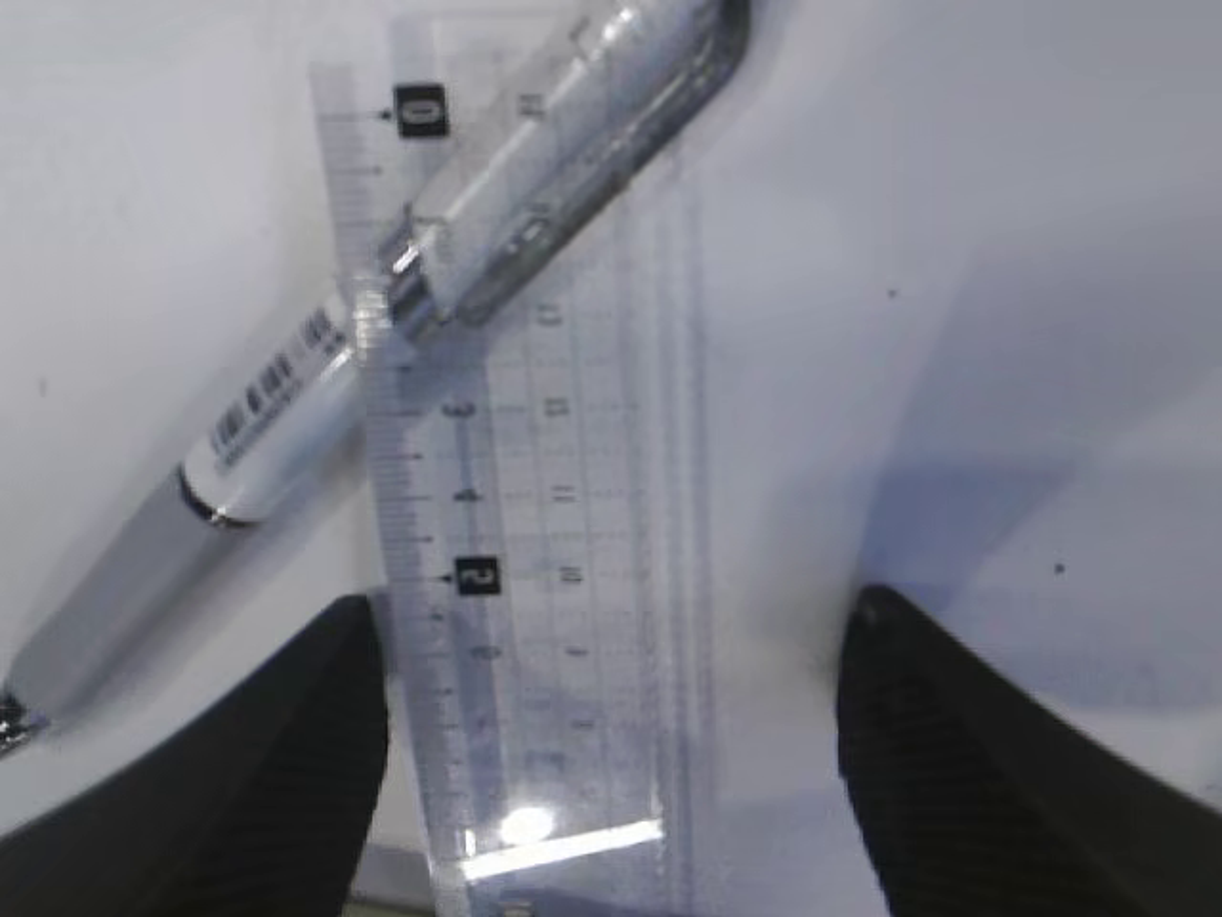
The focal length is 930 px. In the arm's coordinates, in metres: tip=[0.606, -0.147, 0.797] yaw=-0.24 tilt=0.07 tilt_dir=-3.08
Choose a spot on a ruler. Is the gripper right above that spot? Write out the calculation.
Ruler: at (537, 447)
Where the gripper would land: (605, 618)
Offset right in the picture ≈ -0.008 m
Offset up in the picture ≈ 0.026 m
Picture right, in the arm's axes = (cos(yaw), sin(yaw)) = (cos(-0.24), sin(-0.24)) = (0.971, -0.238)
Picture up, in the arm's axes = (-sin(yaw), cos(yaw)) = (0.238, 0.971)
Move = offset right × picture right + offset up × picture up = -0.008 × (0.971, -0.238) + 0.026 × (0.238, 0.971) = (-0.002, 0.027) m
New position = tip + move = (0.606, -0.147) + (-0.002, 0.027) = (0.604, -0.120) m
Length of the move = √((-0.002)² + 0.027²) = 0.027 m
Lined up (within 0.02 m)? 0.027 ≥ 0.02, so no
